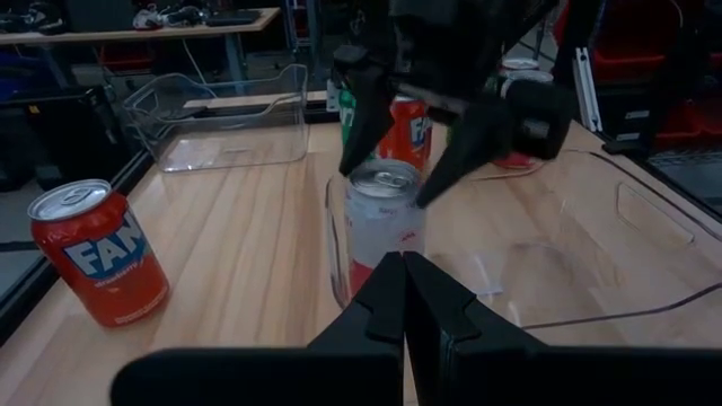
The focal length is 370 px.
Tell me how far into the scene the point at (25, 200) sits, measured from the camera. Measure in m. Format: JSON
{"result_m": 2.054}
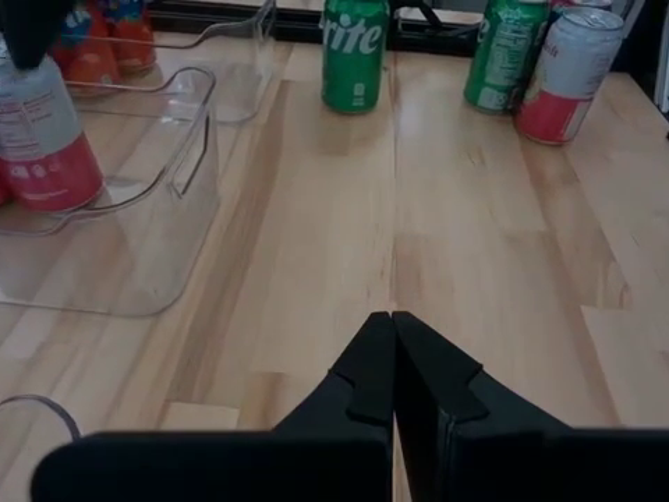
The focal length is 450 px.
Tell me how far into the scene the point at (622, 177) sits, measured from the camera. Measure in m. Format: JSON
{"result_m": 0.453}
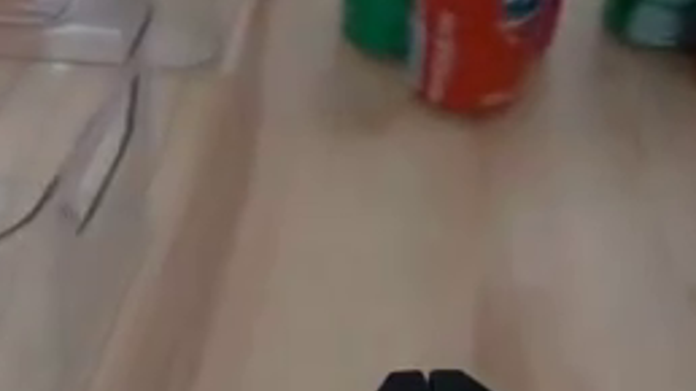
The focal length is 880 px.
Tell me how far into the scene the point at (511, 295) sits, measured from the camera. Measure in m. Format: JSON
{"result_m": 0.384}
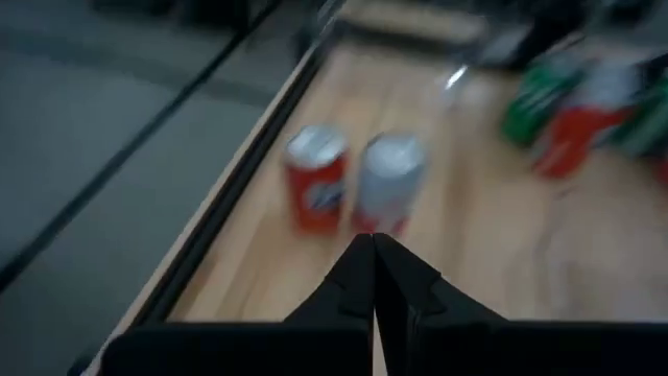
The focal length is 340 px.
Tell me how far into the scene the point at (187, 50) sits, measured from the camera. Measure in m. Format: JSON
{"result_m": 2.130}
